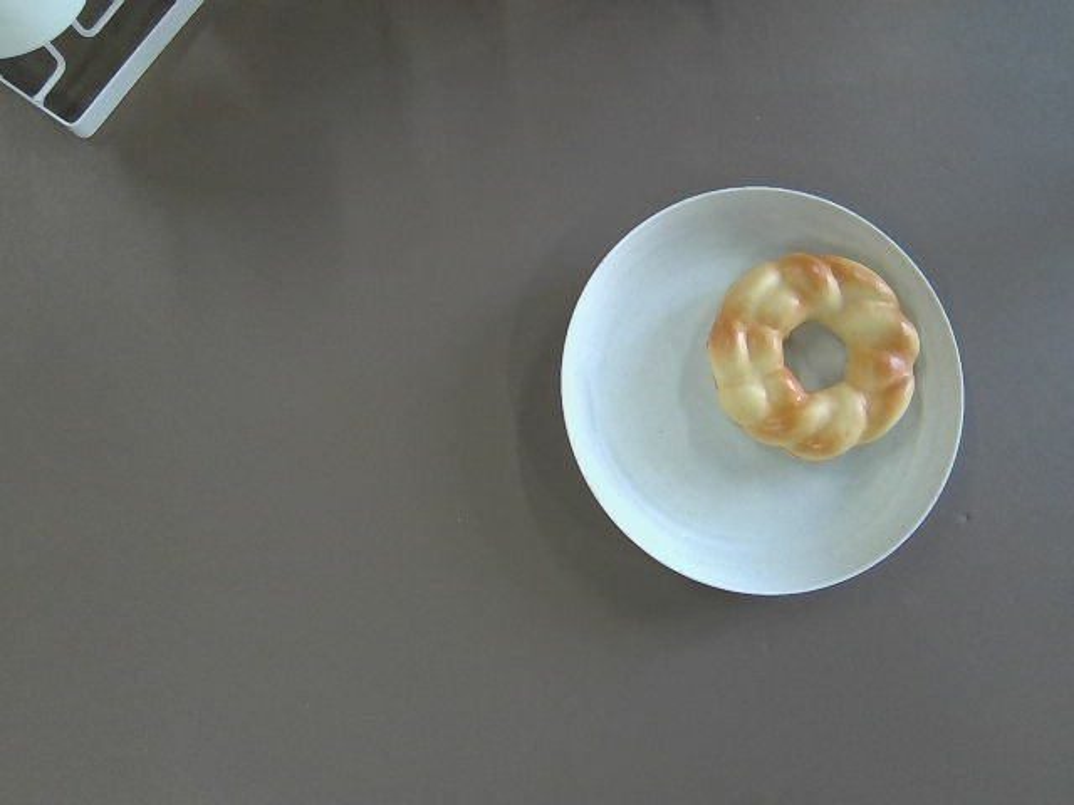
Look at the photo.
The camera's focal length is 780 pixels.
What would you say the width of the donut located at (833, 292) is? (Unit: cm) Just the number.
9.9

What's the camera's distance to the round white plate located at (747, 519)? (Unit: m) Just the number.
0.381

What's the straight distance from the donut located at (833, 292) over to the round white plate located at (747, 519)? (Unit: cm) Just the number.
11.8

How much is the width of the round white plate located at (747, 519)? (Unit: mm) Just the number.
196

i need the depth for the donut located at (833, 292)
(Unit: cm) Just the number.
37.9

